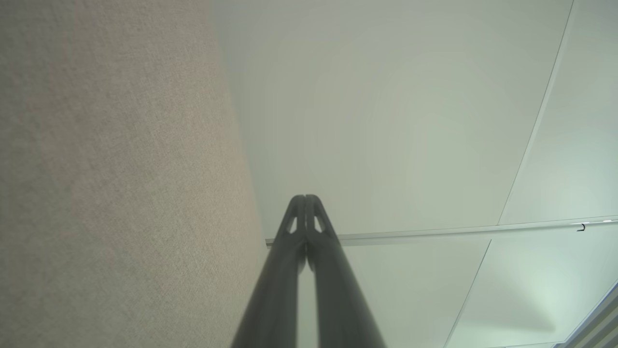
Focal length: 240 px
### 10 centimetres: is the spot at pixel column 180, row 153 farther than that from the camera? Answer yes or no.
Yes

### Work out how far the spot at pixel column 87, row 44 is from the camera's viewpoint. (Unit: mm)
131 millimetres

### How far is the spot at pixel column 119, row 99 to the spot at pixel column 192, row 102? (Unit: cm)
9.9 centimetres

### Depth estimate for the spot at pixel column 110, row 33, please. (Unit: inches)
5.7 inches

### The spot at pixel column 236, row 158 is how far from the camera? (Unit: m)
0.374 metres

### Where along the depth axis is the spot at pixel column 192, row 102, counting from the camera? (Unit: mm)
246 millimetres

